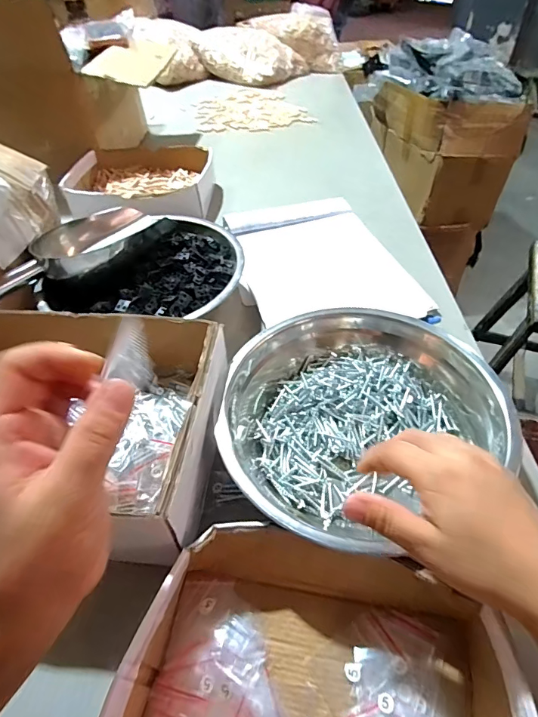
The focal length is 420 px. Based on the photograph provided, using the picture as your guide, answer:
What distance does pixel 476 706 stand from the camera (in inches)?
10.87

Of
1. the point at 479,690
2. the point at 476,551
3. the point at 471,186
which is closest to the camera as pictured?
the point at 476,551

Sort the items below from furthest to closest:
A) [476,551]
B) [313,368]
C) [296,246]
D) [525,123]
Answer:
[525,123]
[296,246]
[313,368]
[476,551]

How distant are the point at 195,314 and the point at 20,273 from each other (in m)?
0.204

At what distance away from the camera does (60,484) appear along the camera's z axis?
178 mm

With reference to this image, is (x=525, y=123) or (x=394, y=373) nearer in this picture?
(x=394, y=373)

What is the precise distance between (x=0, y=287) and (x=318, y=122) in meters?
0.838

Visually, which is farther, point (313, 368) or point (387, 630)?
point (313, 368)

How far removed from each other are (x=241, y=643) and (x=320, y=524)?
110mm

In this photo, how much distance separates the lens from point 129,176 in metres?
0.792

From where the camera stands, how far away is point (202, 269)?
51.5 centimetres

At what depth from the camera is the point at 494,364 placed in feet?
3.592

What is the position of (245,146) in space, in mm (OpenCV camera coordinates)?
(-51, -468, 935)

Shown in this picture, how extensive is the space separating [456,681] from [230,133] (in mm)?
1049

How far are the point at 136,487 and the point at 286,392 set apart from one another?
0.170 m

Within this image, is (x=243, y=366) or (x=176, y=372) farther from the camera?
(x=176, y=372)

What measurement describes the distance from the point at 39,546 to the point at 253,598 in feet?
0.681

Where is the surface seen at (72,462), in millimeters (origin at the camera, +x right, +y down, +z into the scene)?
(-84, 45, 182)

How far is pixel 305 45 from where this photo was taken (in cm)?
125.0

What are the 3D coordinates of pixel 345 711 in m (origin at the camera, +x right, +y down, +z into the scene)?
(0.051, 0.233, 0.280)

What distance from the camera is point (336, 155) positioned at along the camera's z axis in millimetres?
868

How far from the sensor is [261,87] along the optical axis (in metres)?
1.210

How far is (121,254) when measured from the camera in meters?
0.507
